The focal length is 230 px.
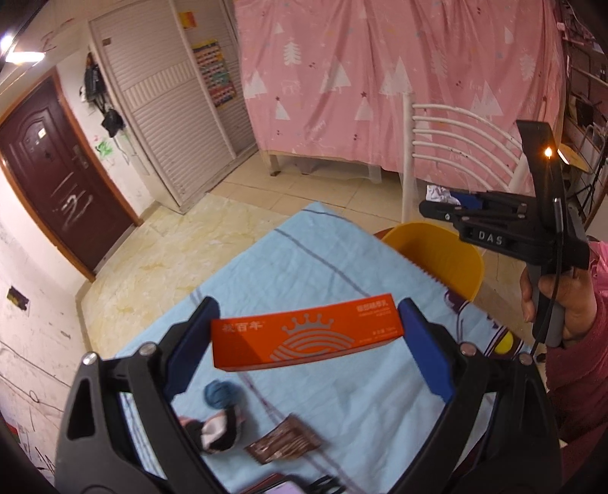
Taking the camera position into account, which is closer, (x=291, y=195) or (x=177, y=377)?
(x=177, y=377)

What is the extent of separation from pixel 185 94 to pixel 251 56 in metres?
0.695

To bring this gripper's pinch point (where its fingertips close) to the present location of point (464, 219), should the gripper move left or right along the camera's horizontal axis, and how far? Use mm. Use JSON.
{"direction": "right", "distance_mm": 125}

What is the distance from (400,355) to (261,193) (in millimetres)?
1728

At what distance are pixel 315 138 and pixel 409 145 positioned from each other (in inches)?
38.86

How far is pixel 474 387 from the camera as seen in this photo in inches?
1.88

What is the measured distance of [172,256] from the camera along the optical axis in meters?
1.549

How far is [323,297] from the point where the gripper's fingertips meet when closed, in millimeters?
145

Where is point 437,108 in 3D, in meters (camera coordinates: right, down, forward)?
(0.315, -0.321, 0.441)

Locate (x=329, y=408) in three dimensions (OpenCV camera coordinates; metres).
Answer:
(0.021, 0.162, 0.182)

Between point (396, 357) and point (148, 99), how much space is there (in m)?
2.040

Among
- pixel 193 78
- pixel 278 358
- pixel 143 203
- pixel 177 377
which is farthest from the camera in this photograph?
pixel 143 203

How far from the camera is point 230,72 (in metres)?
1.776

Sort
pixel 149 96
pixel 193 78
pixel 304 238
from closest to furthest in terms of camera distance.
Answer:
pixel 304 238, pixel 149 96, pixel 193 78

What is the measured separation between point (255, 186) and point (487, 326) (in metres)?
1.883

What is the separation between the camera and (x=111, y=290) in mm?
1466

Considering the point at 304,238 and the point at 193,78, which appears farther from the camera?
the point at 193,78

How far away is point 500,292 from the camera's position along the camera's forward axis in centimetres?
83.6

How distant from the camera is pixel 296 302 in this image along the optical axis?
0.274m

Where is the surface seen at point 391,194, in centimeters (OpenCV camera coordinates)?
(55.8, -30.2, 146.9)

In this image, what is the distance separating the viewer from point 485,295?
0.842 m

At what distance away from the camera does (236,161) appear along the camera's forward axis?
218.8cm

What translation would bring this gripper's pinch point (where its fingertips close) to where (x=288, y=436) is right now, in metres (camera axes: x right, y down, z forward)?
(-0.018, 0.147, 0.030)

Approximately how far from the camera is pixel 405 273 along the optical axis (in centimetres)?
26.6

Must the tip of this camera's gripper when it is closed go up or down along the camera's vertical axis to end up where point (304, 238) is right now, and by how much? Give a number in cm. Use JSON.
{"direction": "up", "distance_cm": 3.7}

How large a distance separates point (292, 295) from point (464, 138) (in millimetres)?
521

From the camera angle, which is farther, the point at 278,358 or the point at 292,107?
the point at 292,107
